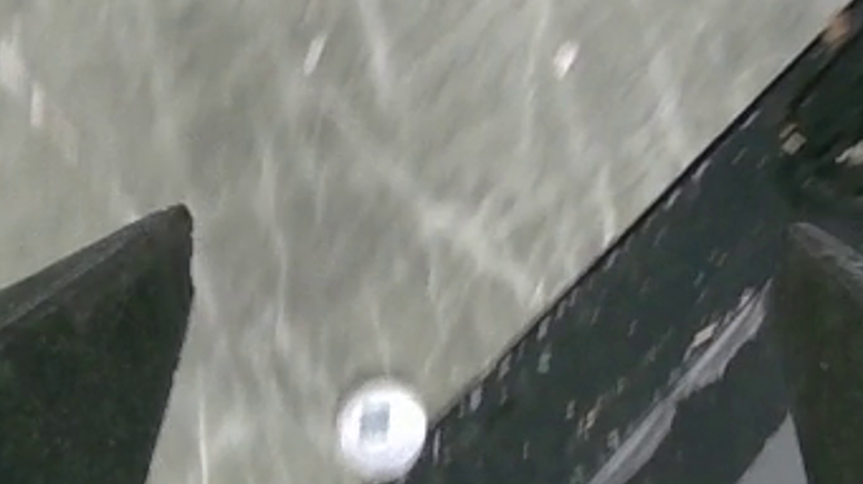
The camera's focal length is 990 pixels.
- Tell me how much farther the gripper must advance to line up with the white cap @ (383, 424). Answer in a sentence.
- Along where the gripper points, the separation between its tips and the white cap @ (383, 424) is 59 mm.
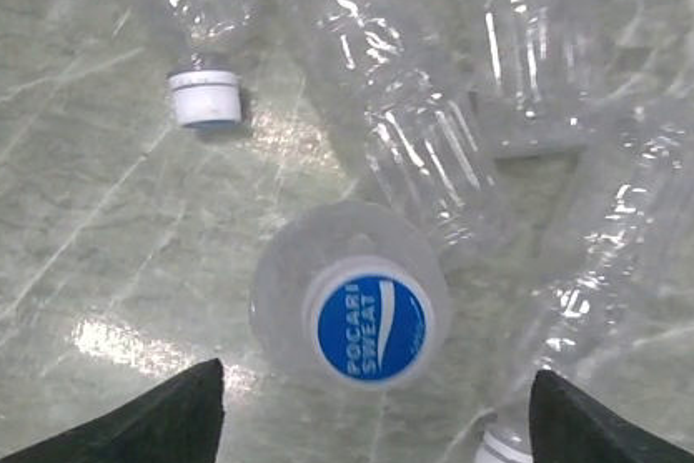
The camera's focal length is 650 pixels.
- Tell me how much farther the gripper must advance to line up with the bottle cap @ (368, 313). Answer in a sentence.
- Along where the gripper points, the separation between its tips and the bottle cap @ (368, 313) is 9 mm.
